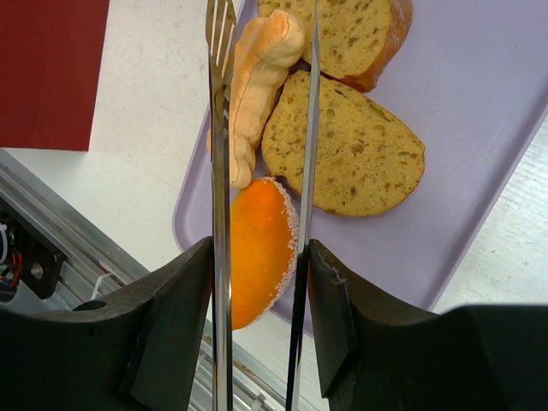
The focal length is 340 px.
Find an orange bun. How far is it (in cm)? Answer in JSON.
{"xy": [257, 248], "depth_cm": 22.8}
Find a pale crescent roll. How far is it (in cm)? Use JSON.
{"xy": [257, 77], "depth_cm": 22.3}
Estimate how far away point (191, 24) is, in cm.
29.5
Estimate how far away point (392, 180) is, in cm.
21.5
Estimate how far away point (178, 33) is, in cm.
30.1
